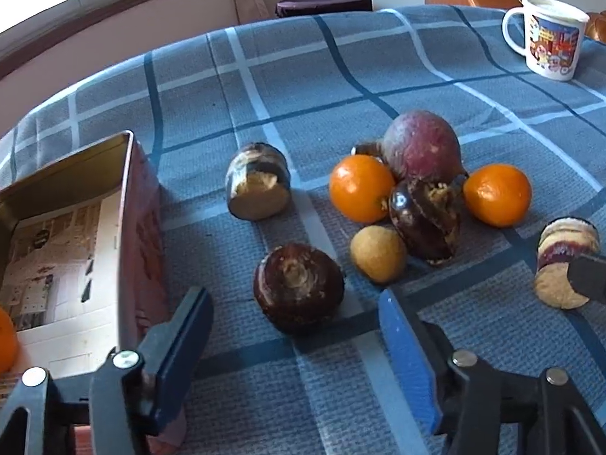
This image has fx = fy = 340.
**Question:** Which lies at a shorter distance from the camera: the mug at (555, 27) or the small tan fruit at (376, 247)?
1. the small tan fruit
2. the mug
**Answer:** 1.

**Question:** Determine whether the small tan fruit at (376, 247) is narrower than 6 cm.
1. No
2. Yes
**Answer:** 2.

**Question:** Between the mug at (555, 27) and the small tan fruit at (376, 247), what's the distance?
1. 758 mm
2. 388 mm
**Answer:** 2.

